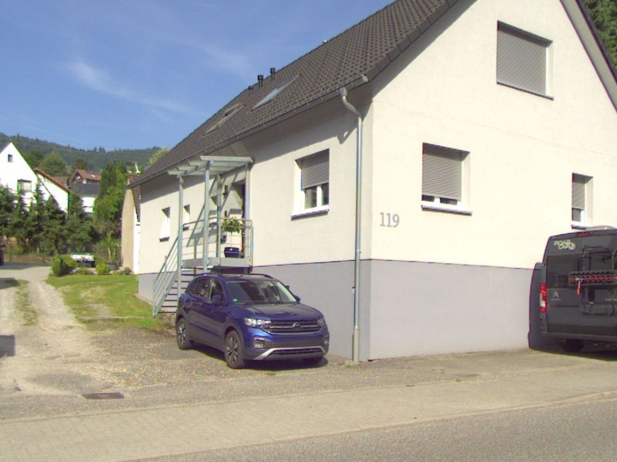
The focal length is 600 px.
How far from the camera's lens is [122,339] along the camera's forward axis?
13.3 metres

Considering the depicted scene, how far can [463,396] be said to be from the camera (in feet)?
24.8

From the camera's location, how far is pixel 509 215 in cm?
1354

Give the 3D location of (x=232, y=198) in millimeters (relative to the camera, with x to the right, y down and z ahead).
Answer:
(-2064, -837, 16387)

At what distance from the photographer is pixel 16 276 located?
81.5ft

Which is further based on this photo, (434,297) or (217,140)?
(217,140)

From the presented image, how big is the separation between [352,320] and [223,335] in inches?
97.8

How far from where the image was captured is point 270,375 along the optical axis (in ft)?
30.2

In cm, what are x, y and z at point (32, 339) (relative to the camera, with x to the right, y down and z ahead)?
(-609, 230, 1298)

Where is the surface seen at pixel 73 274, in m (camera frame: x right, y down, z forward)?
(-10.62, 1.89, 26.90)

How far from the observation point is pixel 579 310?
12118 mm

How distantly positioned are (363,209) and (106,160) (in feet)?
203

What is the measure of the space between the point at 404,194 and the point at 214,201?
259 inches

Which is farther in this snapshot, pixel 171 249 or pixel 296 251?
pixel 171 249

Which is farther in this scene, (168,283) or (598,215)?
(168,283)

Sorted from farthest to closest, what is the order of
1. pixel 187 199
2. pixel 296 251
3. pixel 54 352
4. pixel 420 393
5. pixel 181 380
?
pixel 187 199 → pixel 296 251 → pixel 54 352 → pixel 181 380 → pixel 420 393

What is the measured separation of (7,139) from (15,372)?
210ft

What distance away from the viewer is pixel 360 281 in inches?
441

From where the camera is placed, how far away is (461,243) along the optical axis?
12614 mm

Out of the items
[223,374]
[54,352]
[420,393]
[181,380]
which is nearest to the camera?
[420,393]

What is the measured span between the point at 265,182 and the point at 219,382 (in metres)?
7.12

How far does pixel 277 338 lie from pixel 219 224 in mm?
6030

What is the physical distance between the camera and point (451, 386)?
796 centimetres
